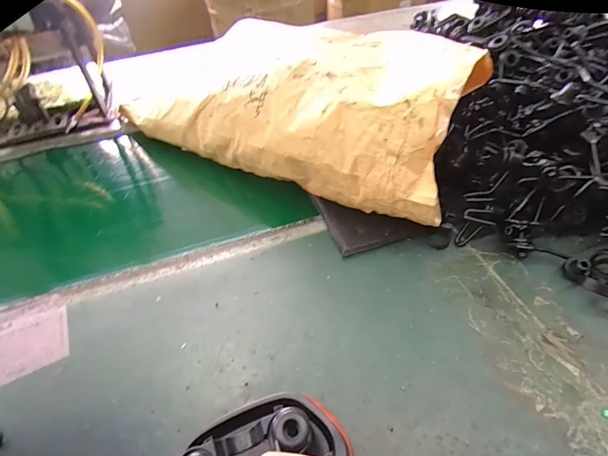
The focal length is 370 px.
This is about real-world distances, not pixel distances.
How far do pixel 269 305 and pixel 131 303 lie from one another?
221mm

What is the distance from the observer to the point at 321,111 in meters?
0.58

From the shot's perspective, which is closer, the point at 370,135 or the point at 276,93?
the point at 370,135

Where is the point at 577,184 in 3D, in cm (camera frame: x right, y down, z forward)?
(41.4, -6.6, 55.9)

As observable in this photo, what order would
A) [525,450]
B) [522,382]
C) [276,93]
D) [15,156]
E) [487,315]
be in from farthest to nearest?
[15,156] > [276,93] > [487,315] > [522,382] > [525,450]

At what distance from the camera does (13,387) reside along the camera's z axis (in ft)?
1.64

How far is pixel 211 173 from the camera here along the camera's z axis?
86.8 cm

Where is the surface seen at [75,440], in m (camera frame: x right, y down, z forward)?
(-0.274, 0.255, 0.443)

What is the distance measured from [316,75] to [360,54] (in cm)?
9.2

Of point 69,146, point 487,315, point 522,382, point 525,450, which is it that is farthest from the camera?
point 69,146

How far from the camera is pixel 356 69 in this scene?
0.60m

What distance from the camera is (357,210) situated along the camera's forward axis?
0.66 m

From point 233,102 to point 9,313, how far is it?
506mm

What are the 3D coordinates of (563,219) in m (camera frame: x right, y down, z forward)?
(0.415, -0.013, 0.591)

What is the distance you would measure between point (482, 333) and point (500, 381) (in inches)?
2.65

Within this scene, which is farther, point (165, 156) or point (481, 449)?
point (165, 156)

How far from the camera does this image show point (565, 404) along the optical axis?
437mm

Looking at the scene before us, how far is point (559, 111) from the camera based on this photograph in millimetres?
580

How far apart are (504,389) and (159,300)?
50.1 cm

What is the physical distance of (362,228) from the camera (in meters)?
0.63

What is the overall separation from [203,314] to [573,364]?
507mm

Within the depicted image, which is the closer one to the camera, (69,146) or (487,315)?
(487,315)

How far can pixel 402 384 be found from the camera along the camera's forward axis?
47.0cm
